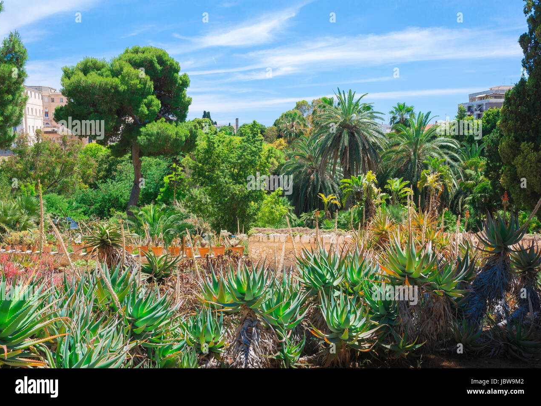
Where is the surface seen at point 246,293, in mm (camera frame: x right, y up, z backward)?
(-217, -833, -3892)

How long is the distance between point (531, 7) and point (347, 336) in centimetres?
1385

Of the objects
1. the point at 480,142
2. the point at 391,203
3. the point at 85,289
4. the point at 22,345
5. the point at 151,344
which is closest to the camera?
the point at 22,345

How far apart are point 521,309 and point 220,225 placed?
40.6 feet

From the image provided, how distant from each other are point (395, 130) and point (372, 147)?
14.8 metres

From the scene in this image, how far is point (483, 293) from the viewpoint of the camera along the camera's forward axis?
17.2 ft

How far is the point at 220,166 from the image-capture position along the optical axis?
55.8 ft

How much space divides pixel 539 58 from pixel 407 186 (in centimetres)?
1275

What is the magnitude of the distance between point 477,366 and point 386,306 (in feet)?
3.98

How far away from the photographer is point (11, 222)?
12.6m

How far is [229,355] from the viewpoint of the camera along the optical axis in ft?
13.2

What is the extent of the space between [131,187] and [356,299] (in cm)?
2350

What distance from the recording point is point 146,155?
23.5m

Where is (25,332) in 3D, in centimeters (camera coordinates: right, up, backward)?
(-158, -83, -272)

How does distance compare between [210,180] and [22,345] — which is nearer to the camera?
[22,345]

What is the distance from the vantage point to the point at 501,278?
17.1ft

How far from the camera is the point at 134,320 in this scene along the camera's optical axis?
3.68 m

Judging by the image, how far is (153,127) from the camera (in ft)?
73.0

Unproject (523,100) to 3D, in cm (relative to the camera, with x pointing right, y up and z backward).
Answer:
(804, 326, -1343)

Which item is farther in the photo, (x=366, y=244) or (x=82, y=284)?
(x=366, y=244)

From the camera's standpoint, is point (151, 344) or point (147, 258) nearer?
point (151, 344)

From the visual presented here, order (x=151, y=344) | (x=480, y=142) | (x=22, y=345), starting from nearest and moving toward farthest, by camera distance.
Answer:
1. (x=22, y=345)
2. (x=151, y=344)
3. (x=480, y=142)
